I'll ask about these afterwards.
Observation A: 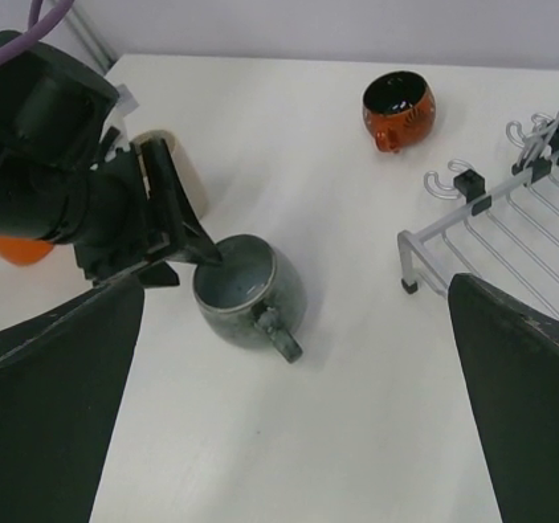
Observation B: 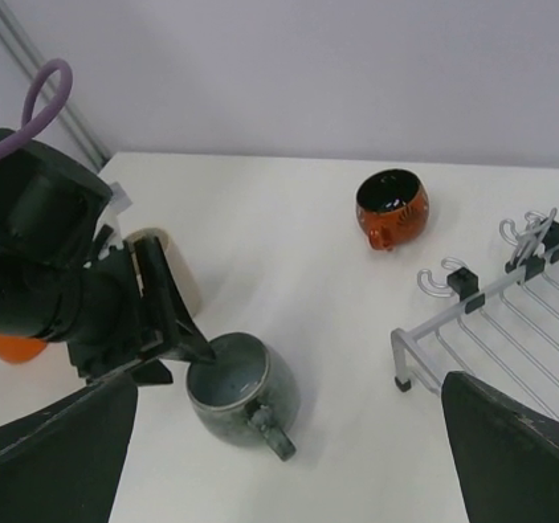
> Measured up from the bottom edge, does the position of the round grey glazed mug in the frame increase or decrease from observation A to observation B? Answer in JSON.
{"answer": "decrease"}
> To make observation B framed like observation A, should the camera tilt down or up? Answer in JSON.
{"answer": "down"}
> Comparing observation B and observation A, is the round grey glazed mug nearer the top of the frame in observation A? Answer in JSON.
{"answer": "yes"}
